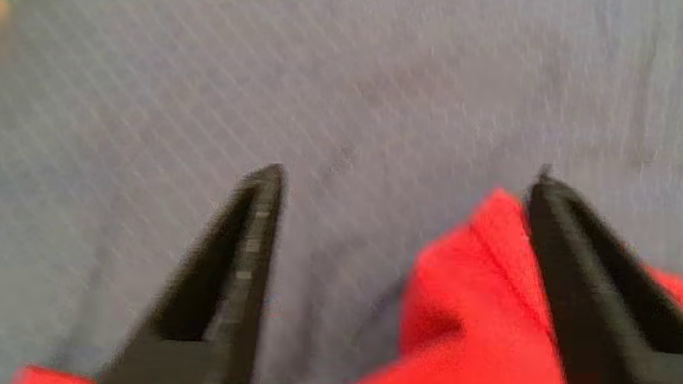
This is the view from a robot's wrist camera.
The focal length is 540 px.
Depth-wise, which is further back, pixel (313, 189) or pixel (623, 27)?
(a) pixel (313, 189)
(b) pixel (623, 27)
(b)
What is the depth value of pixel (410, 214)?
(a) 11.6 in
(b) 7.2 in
(b)
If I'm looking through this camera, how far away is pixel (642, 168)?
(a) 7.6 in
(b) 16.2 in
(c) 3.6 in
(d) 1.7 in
(a)
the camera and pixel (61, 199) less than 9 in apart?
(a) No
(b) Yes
(b)
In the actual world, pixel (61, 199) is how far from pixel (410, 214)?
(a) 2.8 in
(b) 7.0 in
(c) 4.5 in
(c)
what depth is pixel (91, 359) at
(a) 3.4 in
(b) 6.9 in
(b)
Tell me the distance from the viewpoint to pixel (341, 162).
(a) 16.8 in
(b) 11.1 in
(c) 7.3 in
(c)
